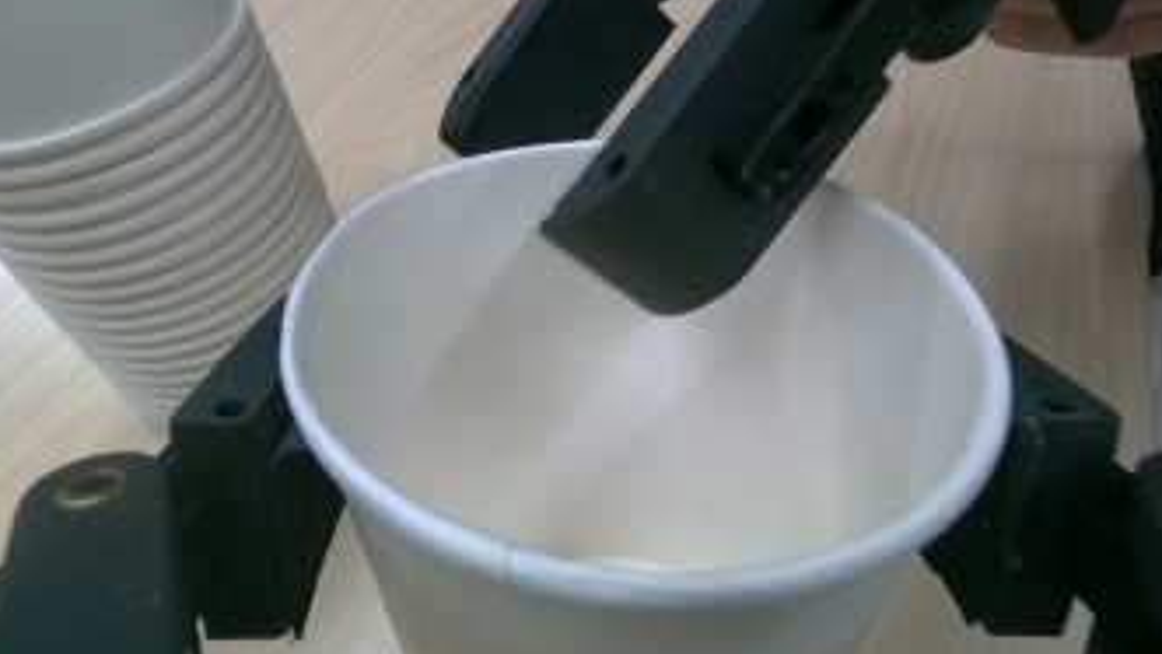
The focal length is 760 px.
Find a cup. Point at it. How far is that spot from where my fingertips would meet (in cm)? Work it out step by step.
Where the fingertips would meet: pixel (597, 327), depth ≈ 11.4 cm
Cup: pixel (652, 491), depth ≈ 12.3 cm
Forward = object depth - fingertip depth = 12.3 - 11.4 = 0.9 cm
Right of the fingertips ≈ 1.0 cm
Down from the fingertips ≈ 2.7 cm
Straight-line distance = √(forward² + right² + down²) = √(0.9² + 1.0² + 2.7²) = 3.0 cm
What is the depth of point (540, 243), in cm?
9.8
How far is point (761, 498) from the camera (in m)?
0.10
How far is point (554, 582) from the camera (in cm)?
5.1
